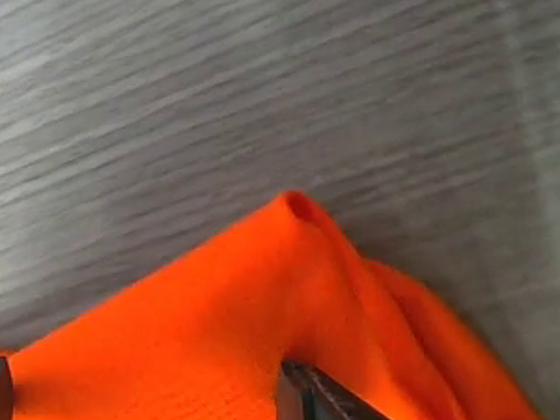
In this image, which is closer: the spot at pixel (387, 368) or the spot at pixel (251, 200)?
Closer: the spot at pixel (387, 368)
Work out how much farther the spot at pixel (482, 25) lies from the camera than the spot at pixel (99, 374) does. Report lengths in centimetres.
The gap is 2.2 centimeters.
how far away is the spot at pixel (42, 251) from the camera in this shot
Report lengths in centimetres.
17.6 centimeters.
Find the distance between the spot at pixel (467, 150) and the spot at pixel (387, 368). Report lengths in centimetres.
I get 5.2 centimeters.
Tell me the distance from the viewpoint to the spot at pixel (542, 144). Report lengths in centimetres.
The depth is 16.7 centimeters.
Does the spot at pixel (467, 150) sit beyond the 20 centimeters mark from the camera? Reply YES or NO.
NO
